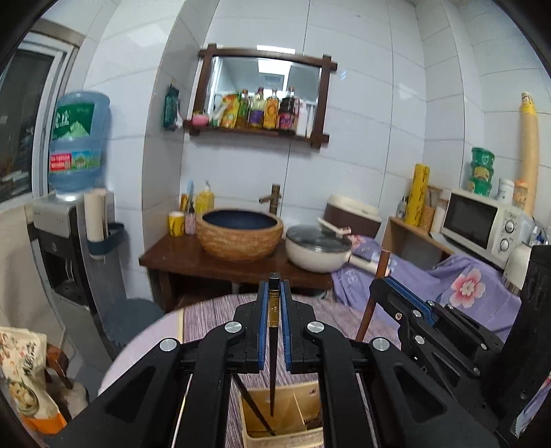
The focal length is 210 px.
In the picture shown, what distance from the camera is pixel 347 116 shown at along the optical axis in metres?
1.006

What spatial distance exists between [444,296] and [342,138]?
3.070ft

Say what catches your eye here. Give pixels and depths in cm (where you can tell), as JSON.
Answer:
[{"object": "striped table", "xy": [214, 317], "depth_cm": 49.6}, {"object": "dark chopstick", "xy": [273, 358]}, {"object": "divided basket", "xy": [296, 436]}]

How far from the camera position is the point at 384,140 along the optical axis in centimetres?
105.1

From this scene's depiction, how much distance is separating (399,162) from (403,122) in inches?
10.50

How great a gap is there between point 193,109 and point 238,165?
41.4 centimetres

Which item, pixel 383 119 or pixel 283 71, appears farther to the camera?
pixel 383 119

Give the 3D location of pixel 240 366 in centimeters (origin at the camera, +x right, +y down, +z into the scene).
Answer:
(-1.2, 4.6, 6.1)

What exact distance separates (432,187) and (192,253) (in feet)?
4.177

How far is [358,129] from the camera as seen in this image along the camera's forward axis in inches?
40.54

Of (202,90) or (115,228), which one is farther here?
(202,90)

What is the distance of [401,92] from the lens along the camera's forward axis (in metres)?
0.941

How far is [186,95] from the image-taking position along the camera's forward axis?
87.2 cm

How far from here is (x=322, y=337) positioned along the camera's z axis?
0.069 metres

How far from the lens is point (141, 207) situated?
721 millimetres

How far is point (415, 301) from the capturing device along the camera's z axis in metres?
0.120

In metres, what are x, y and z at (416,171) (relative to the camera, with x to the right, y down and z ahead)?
(0.794, -0.342, 0.966)

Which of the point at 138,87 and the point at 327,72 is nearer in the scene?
the point at 138,87
